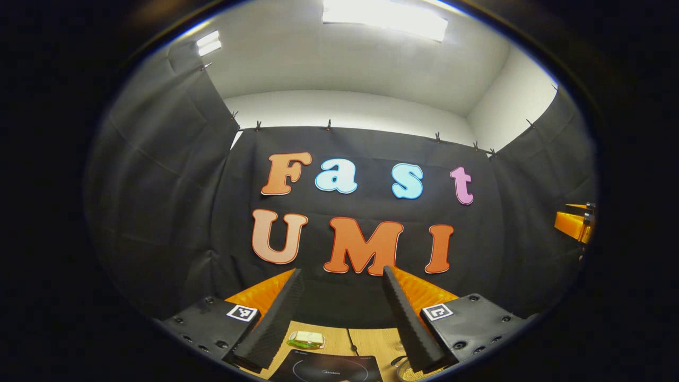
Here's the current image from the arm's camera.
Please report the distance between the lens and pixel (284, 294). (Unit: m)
0.093

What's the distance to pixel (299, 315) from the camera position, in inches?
24.5

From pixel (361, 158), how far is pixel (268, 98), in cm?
214.5

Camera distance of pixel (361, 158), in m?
0.921

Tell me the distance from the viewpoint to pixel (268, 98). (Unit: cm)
202.4

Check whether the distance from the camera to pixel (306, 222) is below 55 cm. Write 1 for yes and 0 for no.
0

